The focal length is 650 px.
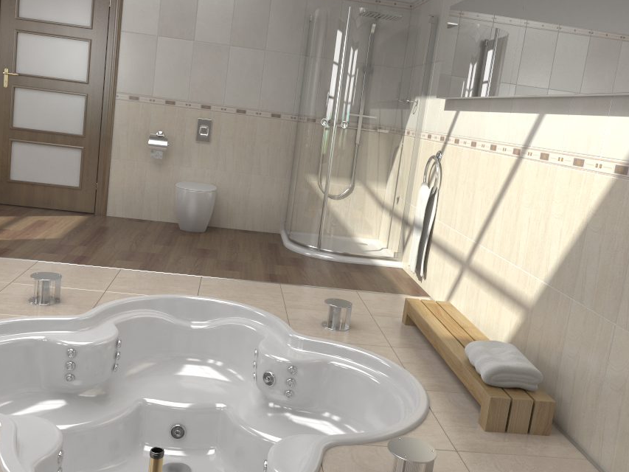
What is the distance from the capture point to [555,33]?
9.17ft

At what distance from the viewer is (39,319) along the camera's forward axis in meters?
3.00

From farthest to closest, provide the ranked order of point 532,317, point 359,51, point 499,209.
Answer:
point 359,51, point 499,209, point 532,317

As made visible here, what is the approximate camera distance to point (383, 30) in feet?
15.6

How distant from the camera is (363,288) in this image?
4.35 meters

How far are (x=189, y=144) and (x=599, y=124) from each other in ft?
12.4

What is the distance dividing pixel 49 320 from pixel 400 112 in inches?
117

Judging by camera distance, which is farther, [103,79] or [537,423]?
[103,79]

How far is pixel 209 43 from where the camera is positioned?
5.48 meters

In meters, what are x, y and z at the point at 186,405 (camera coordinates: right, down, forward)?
(-0.64, 0.84, 3.27)

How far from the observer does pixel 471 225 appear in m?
3.76

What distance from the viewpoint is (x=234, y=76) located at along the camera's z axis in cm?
556

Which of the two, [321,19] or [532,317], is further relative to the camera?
[321,19]

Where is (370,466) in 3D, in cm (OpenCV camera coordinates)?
(18, 75, 215)

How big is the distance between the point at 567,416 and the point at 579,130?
114cm

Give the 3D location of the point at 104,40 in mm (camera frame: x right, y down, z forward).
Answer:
(-1755, -1629, 5390)

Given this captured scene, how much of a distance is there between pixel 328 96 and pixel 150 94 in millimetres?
1609

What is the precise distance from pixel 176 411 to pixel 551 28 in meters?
2.50

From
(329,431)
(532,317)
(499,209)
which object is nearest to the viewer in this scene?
(532,317)

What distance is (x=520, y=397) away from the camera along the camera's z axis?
8.24 feet

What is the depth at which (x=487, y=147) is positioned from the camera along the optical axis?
3646mm

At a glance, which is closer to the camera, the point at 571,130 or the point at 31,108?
the point at 571,130

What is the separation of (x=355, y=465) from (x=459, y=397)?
32.0 inches
